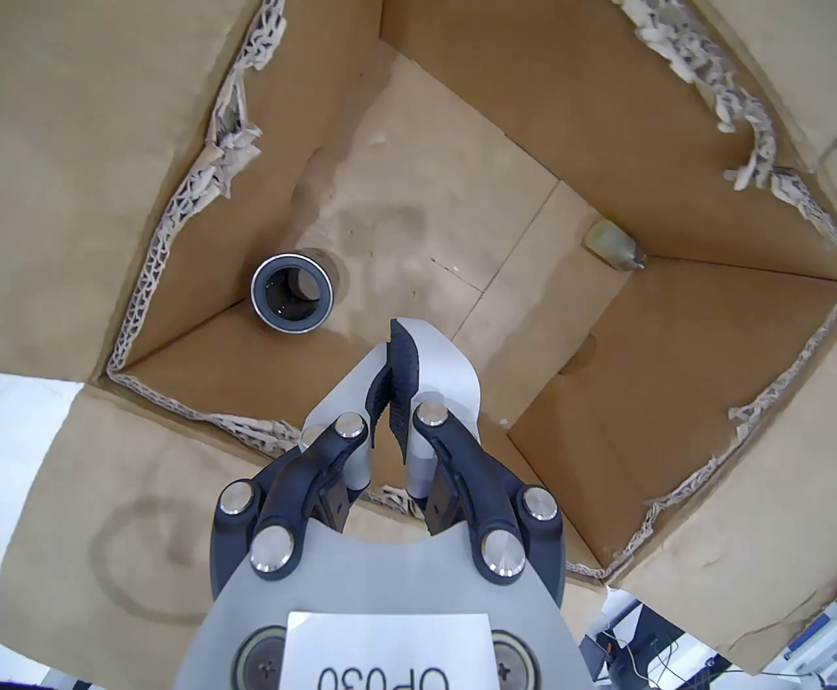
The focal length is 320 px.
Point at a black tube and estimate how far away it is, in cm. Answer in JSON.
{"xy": [292, 300], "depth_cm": 22.6}
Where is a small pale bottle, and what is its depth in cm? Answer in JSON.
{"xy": [611, 244], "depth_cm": 25.3}
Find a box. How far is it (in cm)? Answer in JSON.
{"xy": [131, 131], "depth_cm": 8.7}
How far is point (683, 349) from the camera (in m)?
0.211
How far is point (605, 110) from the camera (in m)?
0.151
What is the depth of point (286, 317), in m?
0.208
